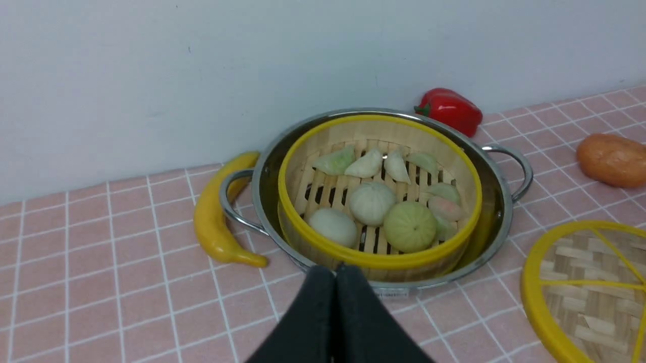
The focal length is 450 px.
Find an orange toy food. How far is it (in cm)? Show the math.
Pixel: (612, 159)
Opposite edges: (609, 185), (613, 134)
Span in the image = sqrt((613 - 609)^2 + (185 - 134)^2) = 51 px
Real span: about 6.7 cm
Distance from the camera = focal length * real span / span in the image = 450 * 6.7 / 51 = 59.1 cm
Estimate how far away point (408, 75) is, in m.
0.624
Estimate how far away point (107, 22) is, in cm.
44.4
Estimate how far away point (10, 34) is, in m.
0.421
